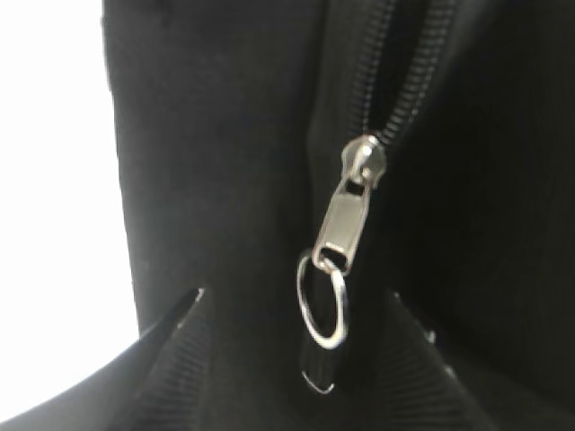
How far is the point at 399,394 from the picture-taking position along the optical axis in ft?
0.324

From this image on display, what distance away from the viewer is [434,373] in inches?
3.14

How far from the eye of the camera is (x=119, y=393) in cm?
7.1

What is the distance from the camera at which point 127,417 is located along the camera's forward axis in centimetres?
6.4

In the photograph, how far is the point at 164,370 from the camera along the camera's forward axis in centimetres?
8.0

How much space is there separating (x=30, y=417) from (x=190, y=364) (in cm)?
3.4

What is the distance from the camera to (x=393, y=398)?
0.336 feet

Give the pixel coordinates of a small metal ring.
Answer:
(322,306)

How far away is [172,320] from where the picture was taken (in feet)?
0.316

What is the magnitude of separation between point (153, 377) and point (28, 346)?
0.548 ft

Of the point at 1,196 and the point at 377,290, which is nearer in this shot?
the point at 377,290

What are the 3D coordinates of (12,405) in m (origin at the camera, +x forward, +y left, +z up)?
(0.186, 0.117, -0.085)

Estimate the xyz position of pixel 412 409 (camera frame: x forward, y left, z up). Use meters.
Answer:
(0.090, -0.025, -0.042)

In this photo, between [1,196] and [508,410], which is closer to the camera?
[508,410]

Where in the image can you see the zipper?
[359, 135]

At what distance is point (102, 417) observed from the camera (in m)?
0.064
